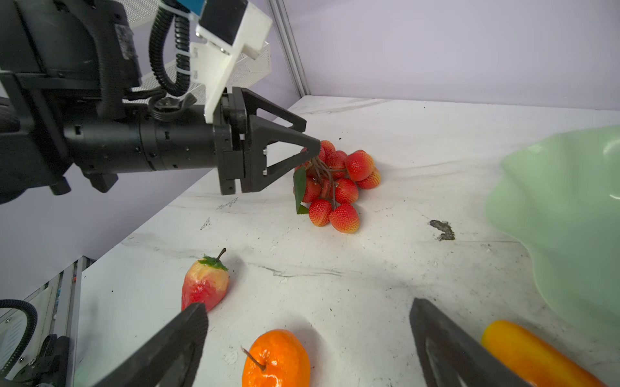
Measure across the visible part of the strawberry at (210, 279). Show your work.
Physical size ≈ 5.5 cm
Endpoints: (184, 278), (229, 280)
Apparent size = √((229 − 184)² + (280 − 278)²) = 45 px
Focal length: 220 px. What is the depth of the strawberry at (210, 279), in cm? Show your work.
Depth = focal length × physical size / apparent size = 220 × 5.5 / 45 = 26.9 cm
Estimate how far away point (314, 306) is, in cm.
24.9
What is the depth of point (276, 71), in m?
0.68
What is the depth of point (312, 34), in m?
0.60
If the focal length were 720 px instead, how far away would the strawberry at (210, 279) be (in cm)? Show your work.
Depth = focal length × physical size / apparent size = 720 × 5.5 / 45 = 88.0 cm
